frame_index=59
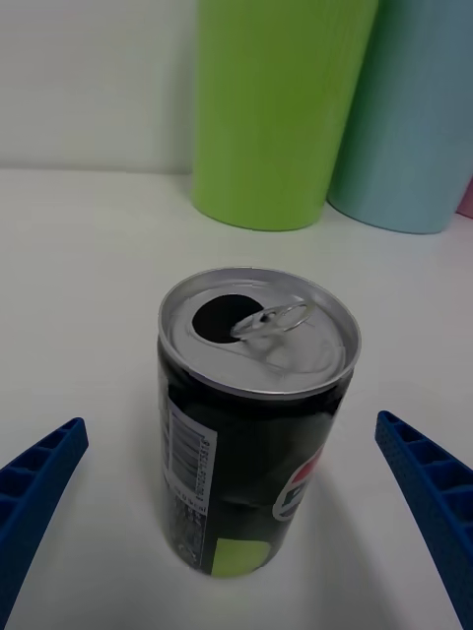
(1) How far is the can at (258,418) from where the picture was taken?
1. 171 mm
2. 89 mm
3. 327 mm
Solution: 2
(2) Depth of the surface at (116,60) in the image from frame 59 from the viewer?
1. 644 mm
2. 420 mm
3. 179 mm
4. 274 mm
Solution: 2
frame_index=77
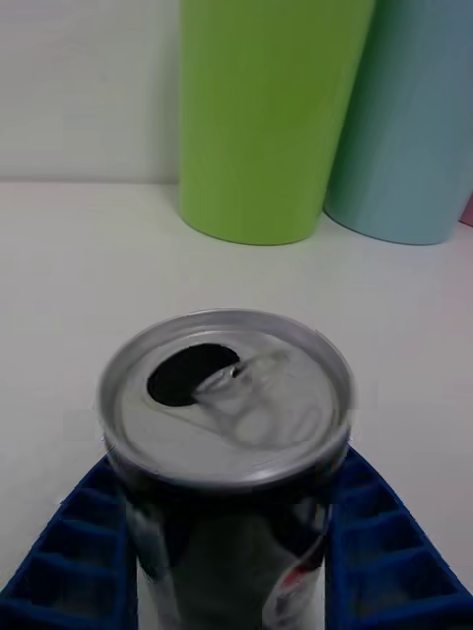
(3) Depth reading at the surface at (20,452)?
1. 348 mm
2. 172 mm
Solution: 2
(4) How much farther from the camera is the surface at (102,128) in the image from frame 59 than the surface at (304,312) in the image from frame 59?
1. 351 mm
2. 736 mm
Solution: 1
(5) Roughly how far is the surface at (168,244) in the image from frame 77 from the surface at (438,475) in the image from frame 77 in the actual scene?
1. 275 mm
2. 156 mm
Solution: 1
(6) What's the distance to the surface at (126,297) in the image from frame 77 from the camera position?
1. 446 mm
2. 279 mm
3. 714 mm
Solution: 2
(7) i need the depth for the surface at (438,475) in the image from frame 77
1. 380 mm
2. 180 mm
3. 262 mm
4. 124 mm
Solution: 2
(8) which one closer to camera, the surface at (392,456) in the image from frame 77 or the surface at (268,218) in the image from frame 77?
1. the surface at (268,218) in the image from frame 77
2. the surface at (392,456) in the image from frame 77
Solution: 2
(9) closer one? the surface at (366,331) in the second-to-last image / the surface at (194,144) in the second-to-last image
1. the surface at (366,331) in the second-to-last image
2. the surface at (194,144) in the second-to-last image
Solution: 1
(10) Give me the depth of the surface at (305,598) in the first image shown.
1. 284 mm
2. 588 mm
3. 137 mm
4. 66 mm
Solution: 3
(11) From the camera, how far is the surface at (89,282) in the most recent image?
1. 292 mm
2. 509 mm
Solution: 1
